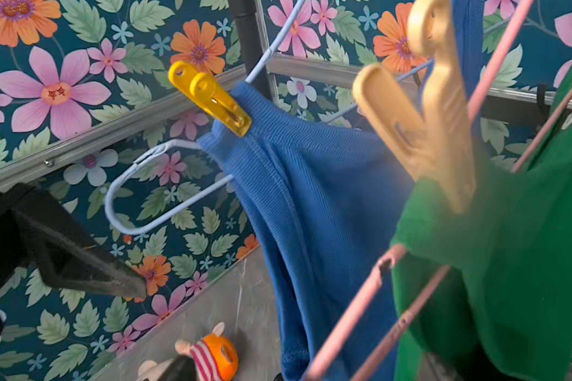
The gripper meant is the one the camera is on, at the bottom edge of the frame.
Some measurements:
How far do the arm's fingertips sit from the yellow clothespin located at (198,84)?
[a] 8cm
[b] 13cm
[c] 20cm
[b]
